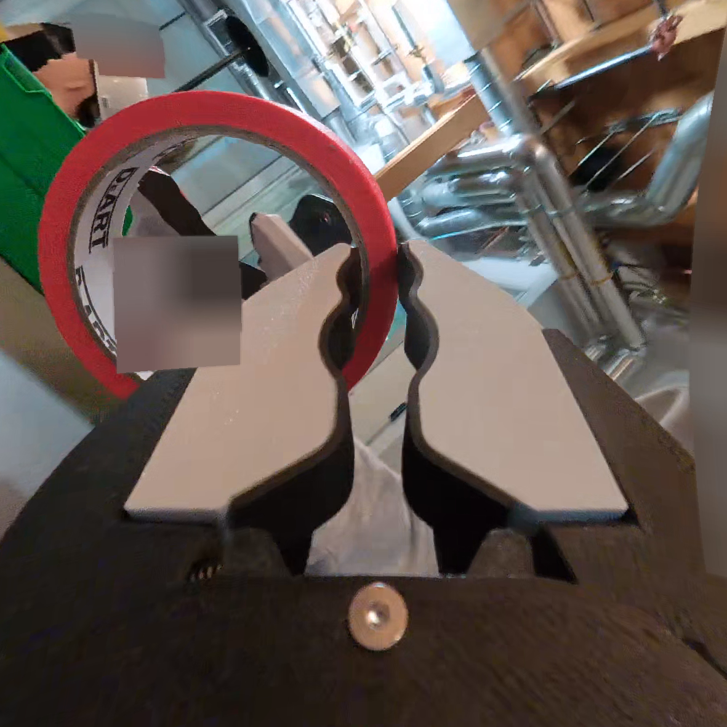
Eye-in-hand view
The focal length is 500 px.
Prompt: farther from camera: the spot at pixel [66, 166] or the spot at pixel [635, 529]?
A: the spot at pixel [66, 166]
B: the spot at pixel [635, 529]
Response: A

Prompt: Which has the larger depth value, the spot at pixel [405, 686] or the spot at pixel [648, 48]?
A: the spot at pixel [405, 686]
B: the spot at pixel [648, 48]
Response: B

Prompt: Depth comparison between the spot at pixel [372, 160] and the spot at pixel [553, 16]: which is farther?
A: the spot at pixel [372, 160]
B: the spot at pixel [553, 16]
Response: A

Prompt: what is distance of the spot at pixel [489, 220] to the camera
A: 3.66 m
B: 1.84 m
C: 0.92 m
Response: A

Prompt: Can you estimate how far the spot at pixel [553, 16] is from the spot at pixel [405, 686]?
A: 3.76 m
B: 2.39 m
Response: A

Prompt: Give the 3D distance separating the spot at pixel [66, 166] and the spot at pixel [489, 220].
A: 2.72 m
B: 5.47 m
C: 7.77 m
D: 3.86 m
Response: D

